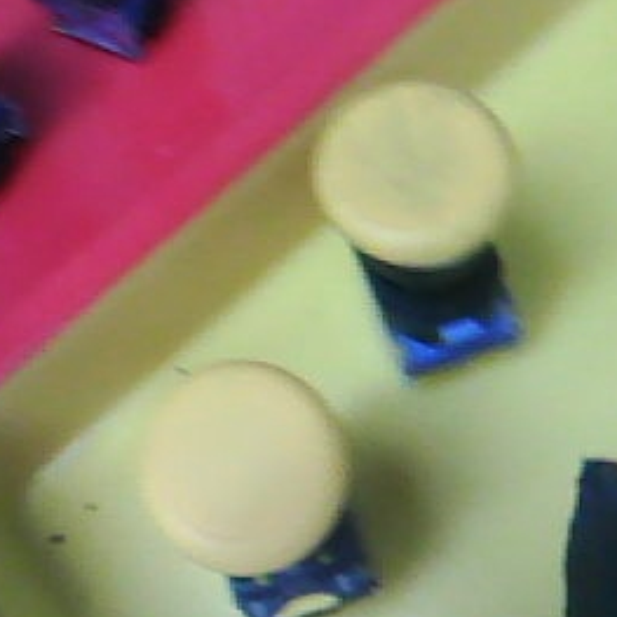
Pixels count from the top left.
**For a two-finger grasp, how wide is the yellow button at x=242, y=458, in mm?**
36 mm

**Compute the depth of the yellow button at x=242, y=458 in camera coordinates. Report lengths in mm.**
204 mm

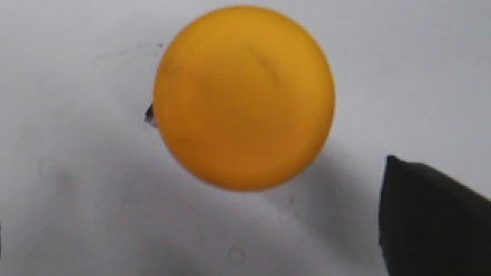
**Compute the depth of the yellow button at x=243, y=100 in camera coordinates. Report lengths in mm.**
113 mm

